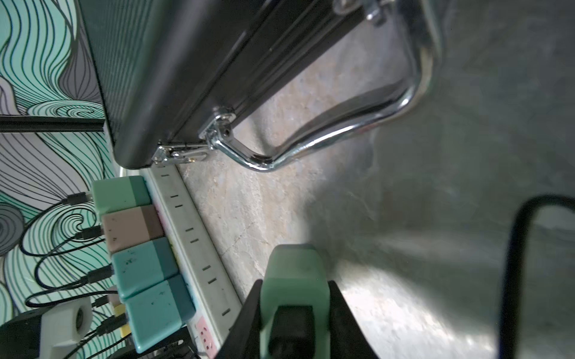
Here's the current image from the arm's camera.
Prompt: If the camera were rotated 180 degrees about its viewing axis, would the power strip appear to the left of the gripper?
Response: No.

Prompt: If the power strip and the green charger located at 118,193 were packed in a box in reverse order from how the photo shows them, which side would the power strip be on, left or right?
Response: Left.

Prompt: Suppose a hand presses on the camera-view left side of the teal charger located at 144,264 and shoves it sideways; will the teal charger located at 144,264 go toward the gripper or away from the gripper?
Response: Toward the gripper.

